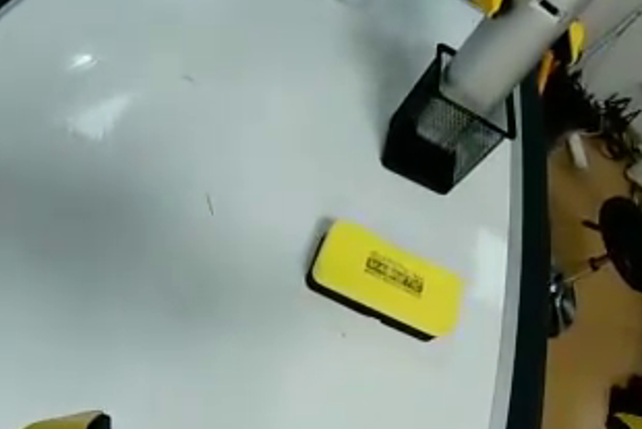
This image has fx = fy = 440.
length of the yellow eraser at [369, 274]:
11.5 cm
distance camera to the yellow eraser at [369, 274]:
30.4 cm
